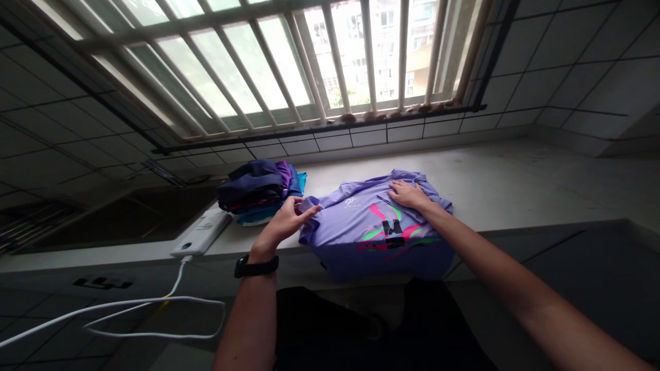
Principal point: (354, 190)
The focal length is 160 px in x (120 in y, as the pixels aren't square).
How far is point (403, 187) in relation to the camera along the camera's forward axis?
1.472 ft

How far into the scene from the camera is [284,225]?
28.9 cm

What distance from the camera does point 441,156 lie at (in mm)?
631

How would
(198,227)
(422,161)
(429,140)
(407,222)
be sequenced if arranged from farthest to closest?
(429,140)
(422,161)
(198,227)
(407,222)

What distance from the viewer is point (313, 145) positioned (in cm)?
69.8

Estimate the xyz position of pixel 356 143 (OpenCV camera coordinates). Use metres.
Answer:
(0.007, -0.268, 0.695)

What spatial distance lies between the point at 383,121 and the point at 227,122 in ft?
2.060

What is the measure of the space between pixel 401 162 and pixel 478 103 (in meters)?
0.378

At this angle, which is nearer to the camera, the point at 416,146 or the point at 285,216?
the point at 285,216

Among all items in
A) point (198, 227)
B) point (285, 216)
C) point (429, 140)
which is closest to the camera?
point (285, 216)

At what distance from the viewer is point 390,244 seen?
36.1 centimetres

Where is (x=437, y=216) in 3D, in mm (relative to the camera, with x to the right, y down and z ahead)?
(170, 72, 332)

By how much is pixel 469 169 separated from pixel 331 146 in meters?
0.537

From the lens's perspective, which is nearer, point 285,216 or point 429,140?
point 285,216

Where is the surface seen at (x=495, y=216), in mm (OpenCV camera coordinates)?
(323, 80, 372)

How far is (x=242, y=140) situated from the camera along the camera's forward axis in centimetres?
66.9

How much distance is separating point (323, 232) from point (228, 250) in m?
0.229

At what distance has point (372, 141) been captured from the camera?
69.4cm

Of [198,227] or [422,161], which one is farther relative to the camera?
[422,161]

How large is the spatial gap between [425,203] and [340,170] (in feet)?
1.355

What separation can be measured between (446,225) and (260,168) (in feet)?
1.628

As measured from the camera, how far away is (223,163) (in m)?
0.753

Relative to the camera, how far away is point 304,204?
0.342 meters
